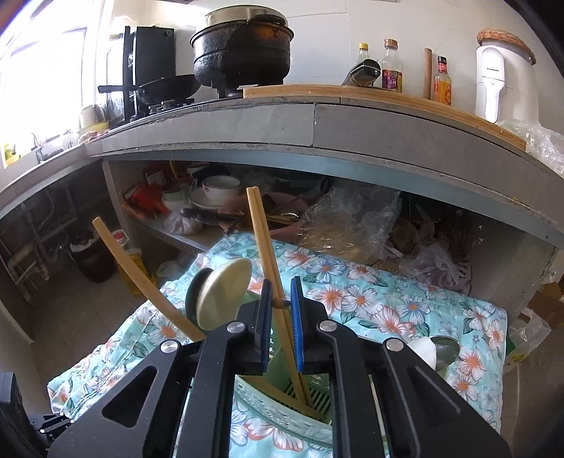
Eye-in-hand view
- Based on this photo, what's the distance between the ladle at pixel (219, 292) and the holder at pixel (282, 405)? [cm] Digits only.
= 7.9
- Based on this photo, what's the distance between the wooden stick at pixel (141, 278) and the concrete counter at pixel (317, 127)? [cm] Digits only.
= 24.2
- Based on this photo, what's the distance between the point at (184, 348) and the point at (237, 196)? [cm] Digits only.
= 71.8
